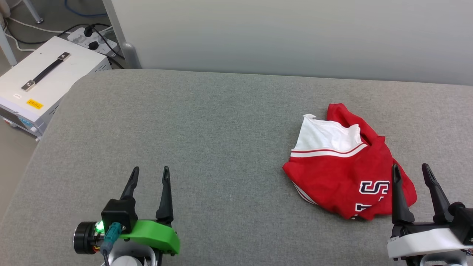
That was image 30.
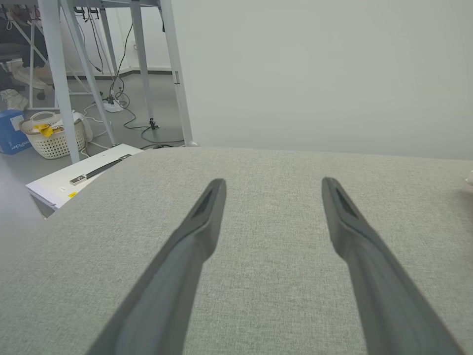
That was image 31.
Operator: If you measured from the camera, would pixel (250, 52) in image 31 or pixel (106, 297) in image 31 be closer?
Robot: Pixel (106, 297) in image 31
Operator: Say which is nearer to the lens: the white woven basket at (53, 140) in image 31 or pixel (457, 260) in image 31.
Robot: Pixel (457, 260) in image 31
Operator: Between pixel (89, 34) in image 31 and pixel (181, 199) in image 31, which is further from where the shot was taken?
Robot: Pixel (89, 34) in image 31
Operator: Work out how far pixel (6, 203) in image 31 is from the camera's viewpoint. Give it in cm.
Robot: Approximately 93.3 cm
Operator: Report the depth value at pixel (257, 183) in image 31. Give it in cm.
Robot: Approximately 33.7 cm
